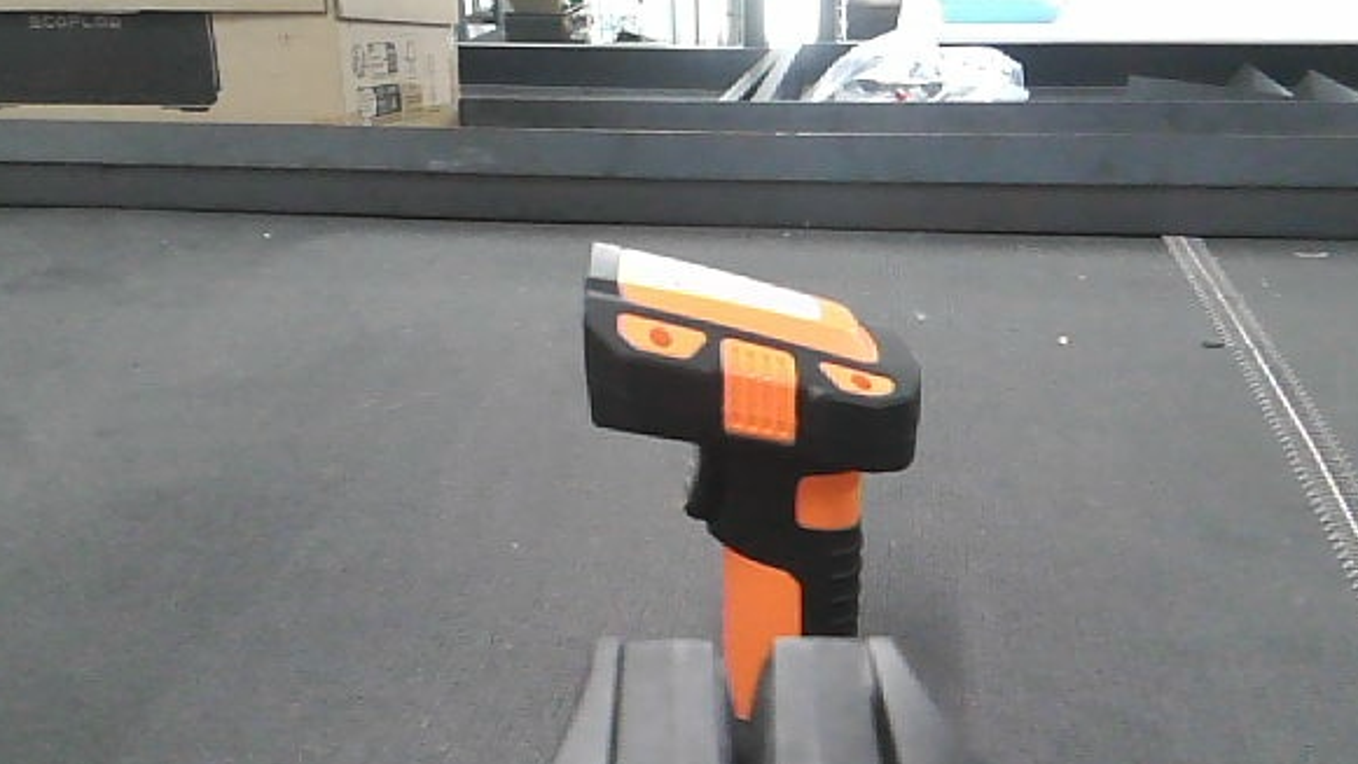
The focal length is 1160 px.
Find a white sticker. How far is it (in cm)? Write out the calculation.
Location: (648, 269)
Edges: (620, 265), (819, 304)
Size in the image = sqrt((819 - 620)^2 + (304 - 265)^2) = 203 px
True size: about 6.1 cm
Distance from the camera = focal length * true size / size in the image = 1160 * 6.1 / 203 = 34.9 cm
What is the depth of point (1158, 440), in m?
0.617
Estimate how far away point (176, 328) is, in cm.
78.7
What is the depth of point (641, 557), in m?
0.528
